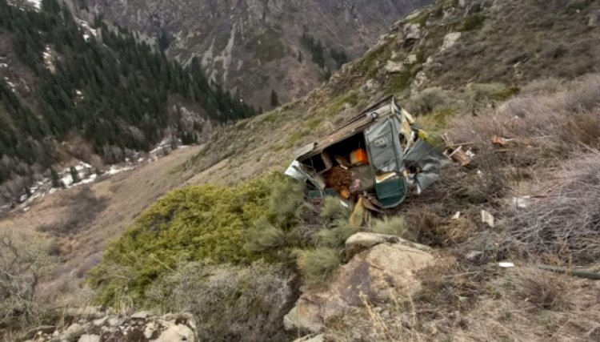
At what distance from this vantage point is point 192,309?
217 inches

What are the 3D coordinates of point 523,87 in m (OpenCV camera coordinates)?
(7.17, -2.67, 11.84)

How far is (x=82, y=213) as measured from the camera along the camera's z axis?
44.6m

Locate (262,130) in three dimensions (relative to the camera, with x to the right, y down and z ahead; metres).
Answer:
(-3.46, -3.64, 33.59)

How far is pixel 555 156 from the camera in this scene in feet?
16.8

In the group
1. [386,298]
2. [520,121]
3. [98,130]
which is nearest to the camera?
[386,298]

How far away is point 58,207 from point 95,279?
5105cm

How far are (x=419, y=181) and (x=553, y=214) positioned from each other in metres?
1.94

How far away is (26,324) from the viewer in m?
4.38

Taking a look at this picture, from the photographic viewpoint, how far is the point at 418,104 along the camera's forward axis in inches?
523

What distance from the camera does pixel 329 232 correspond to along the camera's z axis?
215 inches

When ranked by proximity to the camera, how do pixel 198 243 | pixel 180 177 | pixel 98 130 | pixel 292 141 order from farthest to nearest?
pixel 98 130 → pixel 180 177 → pixel 292 141 → pixel 198 243

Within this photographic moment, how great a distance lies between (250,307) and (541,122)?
5460 millimetres

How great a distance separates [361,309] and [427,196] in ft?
7.80

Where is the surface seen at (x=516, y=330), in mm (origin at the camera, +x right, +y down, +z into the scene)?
(1575, 1159, 2688)

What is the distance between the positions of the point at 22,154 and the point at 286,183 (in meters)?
85.7

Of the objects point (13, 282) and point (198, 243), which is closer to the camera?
point (13, 282)

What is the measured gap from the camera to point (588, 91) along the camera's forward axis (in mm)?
6602

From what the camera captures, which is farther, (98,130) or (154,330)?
(98,130)

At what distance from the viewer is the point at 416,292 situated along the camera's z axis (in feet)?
12.1

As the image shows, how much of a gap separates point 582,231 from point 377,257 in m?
2.01

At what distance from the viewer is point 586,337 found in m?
2.37

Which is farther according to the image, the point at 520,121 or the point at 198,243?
the point at 198,243
